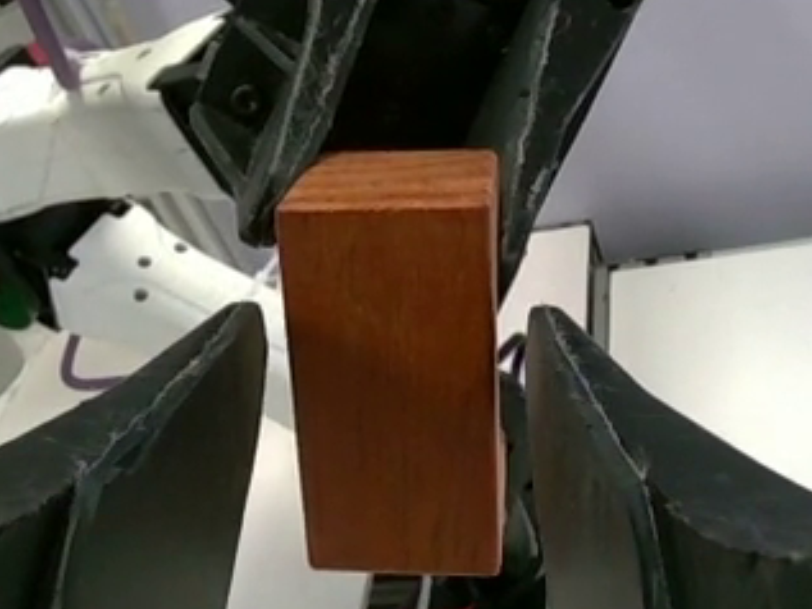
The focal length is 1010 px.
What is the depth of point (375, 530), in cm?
15.1
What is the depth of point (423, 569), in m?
0.15
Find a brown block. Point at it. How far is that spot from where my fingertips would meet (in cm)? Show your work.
Where the fingertips would meet: pixel (390, 329), depth ≈ 14.9 cm
Brown block: pixel (388, 234), depth ≈ 13.7 cm
Ahead = object depth − fingertip depth = 13.7 − 14.9 = -1.2 cm
Right of the fingertips ≈ 0.0 cm
Down from the fingertips ≈ -1.4 cm
Total distance = √(ahead² + right² + down²) = √((-1.2)² + 0.0² + (-1.4)²) = 1.8 cm
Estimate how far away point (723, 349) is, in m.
0.66
